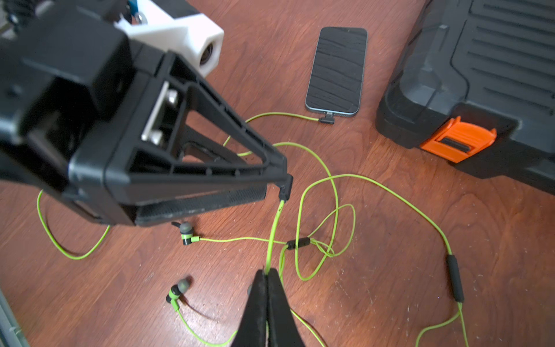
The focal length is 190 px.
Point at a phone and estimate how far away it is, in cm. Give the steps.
Pixel: (336, 69)
Edges: (312, 67), (363, 73)
Span in the image = √((363 − 312)² + (73 − 67)²) = 51 px
Real span ≈ 6.9 cm
Distance = focal length × real span / span in the image = 190 × 6.9 / 51 = 25.7 cm
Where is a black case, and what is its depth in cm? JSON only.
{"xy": [480, 60], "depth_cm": 17.4}
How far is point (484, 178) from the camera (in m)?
0.198
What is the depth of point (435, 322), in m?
0.174
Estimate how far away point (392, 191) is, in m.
0.216
